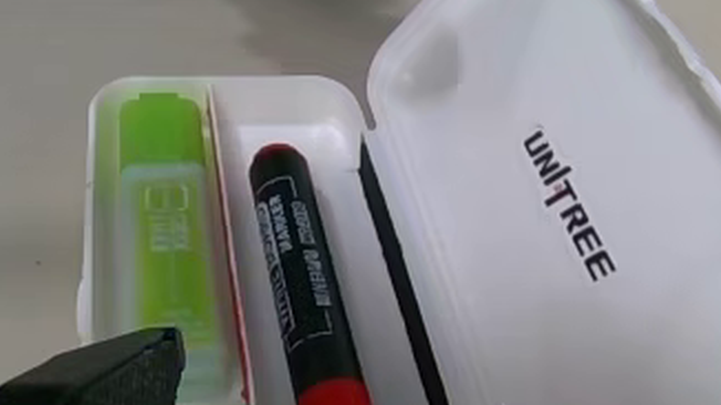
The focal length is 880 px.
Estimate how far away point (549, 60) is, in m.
0.224
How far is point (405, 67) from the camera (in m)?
0.270
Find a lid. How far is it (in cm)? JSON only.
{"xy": [624, 253], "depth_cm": 19.0}
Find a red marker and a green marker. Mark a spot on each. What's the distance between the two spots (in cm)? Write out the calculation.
Red marker: at (315, 352), depth ~ 22.6 cm
Green marker: at (166, 244), depth ~ 24.2 cm
Difference in the image plane ~ 5.2 cm
Depth difference = 24.2 - 22.6 = 1.6 cm
Total distance = sqrt(difference in the image plane**2 + depth difference**2) = sqrt(5.2**2 + 1.6**2) = 5.4 cm
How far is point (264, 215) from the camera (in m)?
0.262
